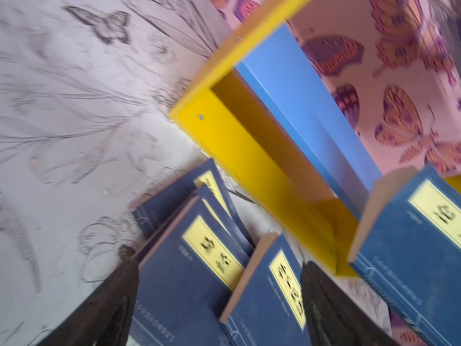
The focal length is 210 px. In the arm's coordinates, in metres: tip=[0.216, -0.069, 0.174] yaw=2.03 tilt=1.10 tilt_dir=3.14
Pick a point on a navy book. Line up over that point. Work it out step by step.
Navy book: at (263, 315)
Going straight down, the gripper lands at: (98, 271)
Gap right in the picture: about 0.164 m
Gap up in the picture: about -0.044 m
Picture right, in the arm's axes = (cos(yaw), sin(yaw)) = (cos(2.03), sin(2.03)) = (-0.443, 0.896)
Picture up, in the arm's axes = (-sin(yaw), cos(yaw)) = (-0.896, -0.443)
Move = gap right * picture right + gap up * picture up = 0.164 * (-0.443, 0.896) + (-0.044) * (-0.896, -0.443) = (-0.033, 0.166) m
Goal = tip + move = (0.216, -0.069) + (-0.033, 0.166) = (0.183, 0.097) m
Distance to move = sqrt((-0.033)^2 + 0.166^2) = 0.169 m
Already lined up (within 0.02 m)? 0.169 >= 0.02, so no
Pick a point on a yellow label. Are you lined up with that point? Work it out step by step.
Yellow label: at (280, 269)
Going straight down, the gripper lands at: (98, 271)
Gap right in the picture: about 0.197 m
Gap up in the picture: about 0.000 m
Picture right, in the arm's axes = (cos(yaw), sin(yaw)) = (cos(2.03), sin(2.03)) = (-0.443, 0.896)
Picture up, in the arm's axes = (-sin(yaw), cos(yaw)) = (-0.896, -0.443)
Move = gap right * picture right + gap up * picture up = 0.197 * (-0.443, 0.896) + 0.000 * (-0.896, -0.443) = (-0.087, 0.177) m
Goal = tip + move = (0.216, -0.069) + (-0.087, 0.177) = (0.129, 0.108) m
Distance to move = sqrt((-0.087)^2 + 0.177^2) = 0.197 m
Lined up (within 0.02 m)? 0.197 >= 0.02, so no
